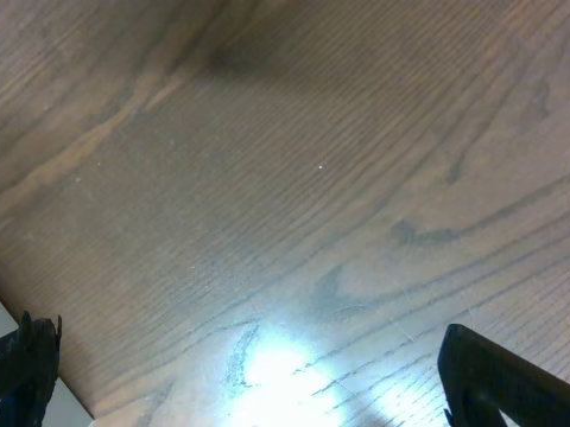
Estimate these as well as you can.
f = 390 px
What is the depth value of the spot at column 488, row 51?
285 millimetres
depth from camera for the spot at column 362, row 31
284 millimetres
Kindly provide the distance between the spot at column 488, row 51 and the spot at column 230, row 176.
204 millimetres
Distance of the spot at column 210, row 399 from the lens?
299 millimetres
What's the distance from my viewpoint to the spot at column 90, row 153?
287 millimetres
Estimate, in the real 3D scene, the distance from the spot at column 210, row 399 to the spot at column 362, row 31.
301 millimetres
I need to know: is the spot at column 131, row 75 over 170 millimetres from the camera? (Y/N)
Y
